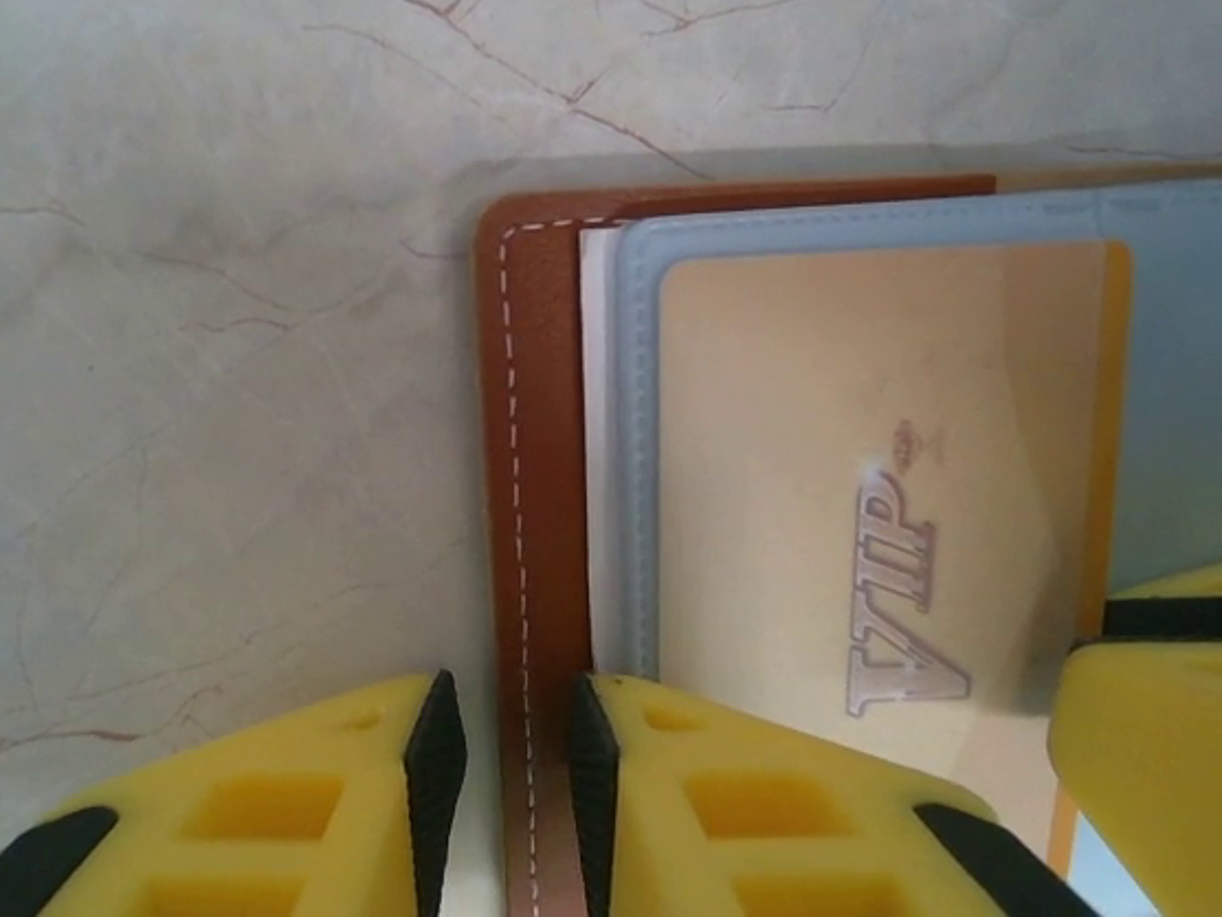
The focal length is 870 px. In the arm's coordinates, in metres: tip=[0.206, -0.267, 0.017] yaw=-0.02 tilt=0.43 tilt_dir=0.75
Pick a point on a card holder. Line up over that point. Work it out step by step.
Card holder: at (530, 434)
Going straight down, the gripper lands at: (513, 718)
Gap right in the picture ~ 0.001 m
Gap up in the picture ~ 0.032 m
Picture right, in the arm's axes = (cos(yaw), sin(yaw)) = (cos(-0.02), sin(-0.02)) = (1.000, -0.020)
Picture up, in the arm's axes = (-sin(yaw), cos(yaw)) = (0.020, 1.000)
Move = gap right * picture right + gap up * picture up = 0.001 * (1.000, -0.020) + 0.032 * (0.020, 1.000) = (0.002, 0.032) m
Goal = tip + move = (0.206, -0.267) + (0.002, 0.032) = (0.208, -0.235) m
Length of the move = sqrt(0.002**2 + 0.032**2) = 0.032 m
Lined up already (within 0.02 m)? 0.032 >= 0.02, so no
